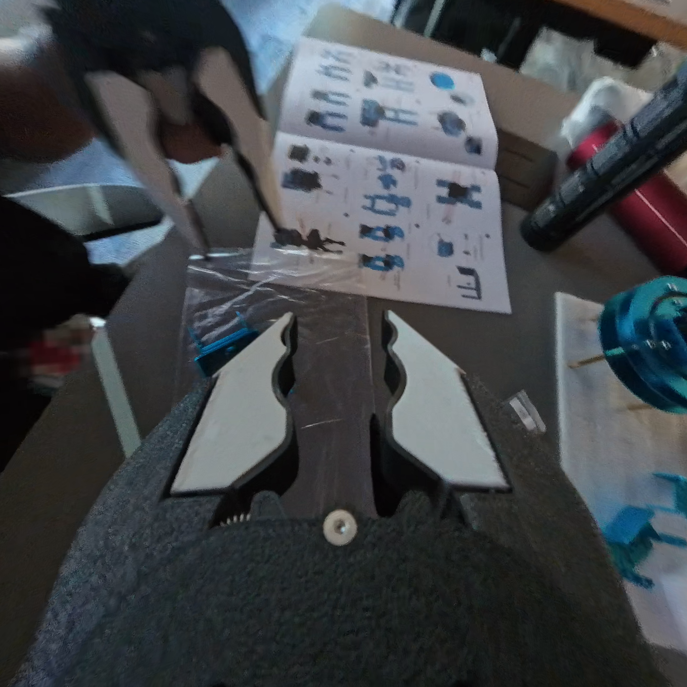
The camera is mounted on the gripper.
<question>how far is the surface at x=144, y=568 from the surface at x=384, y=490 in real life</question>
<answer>They're about 226 millimetres apart.</answer>
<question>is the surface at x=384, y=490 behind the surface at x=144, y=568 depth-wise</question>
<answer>yes</answer>
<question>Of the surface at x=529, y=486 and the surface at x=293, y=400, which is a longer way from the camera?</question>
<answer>The surface at x=293, y=400 is further away.</answer>
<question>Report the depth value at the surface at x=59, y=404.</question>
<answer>Somewhere near 233 millimetres.</answer>
